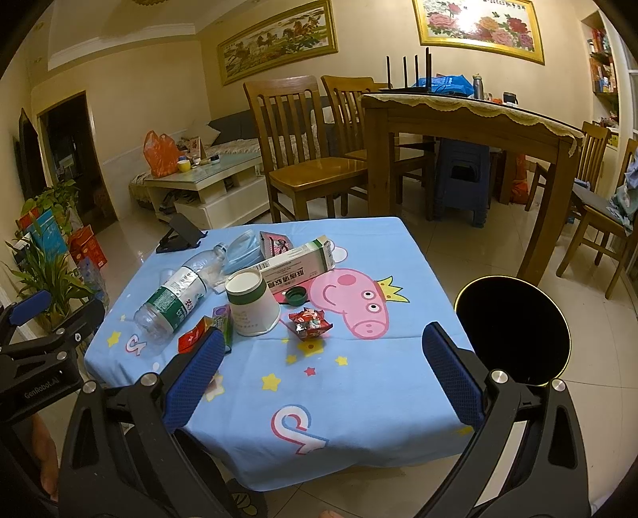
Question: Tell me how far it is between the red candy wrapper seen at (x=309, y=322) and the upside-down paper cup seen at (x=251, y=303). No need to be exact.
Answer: 77 mm

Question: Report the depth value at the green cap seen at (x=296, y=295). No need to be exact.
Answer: 368 mm

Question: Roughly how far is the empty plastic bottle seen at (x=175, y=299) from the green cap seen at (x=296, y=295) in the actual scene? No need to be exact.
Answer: 188 mm

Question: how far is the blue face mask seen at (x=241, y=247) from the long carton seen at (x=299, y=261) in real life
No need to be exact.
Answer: 122 mm

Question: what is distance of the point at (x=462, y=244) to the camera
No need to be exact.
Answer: 1235 mm

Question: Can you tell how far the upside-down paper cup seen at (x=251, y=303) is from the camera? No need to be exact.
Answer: 293 mm

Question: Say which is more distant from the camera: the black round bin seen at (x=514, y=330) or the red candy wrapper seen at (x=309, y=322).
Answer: the black round bin

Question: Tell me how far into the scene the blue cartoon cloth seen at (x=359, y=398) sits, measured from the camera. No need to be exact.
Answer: 222 mm

